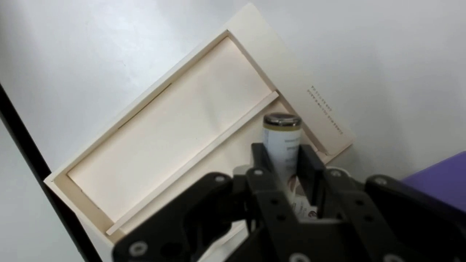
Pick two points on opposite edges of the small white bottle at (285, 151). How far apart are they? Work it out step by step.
Real size ≈ 1.9 cm
Endpoints: (267, 151), (298, 151)
Apparent size = 298 − 267 = 31 px
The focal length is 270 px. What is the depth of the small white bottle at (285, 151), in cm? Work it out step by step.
Distance = focal length × real size ÷ apparent size = 270 × 1.9 ÷ 31 = 16.5 cm
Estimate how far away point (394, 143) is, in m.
0.322
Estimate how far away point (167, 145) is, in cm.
30.5
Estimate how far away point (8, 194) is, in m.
0.312
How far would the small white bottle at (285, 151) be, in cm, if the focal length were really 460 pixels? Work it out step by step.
Distance = focal length × real size ÷ apparent size = 460 × 1.9 ÷ 31 = 28.2 cm
